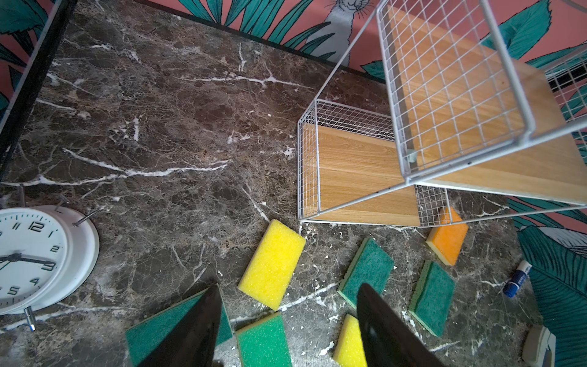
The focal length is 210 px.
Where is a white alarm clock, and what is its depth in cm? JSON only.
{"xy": [49, 242], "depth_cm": 23.7}
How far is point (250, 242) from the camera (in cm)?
35.2
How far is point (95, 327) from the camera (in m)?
0.26
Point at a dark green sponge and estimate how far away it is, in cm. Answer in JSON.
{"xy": [147, 333], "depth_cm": 26.1}
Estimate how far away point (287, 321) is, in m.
0.34
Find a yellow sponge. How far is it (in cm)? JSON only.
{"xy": [266, 279], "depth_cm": 32.5}
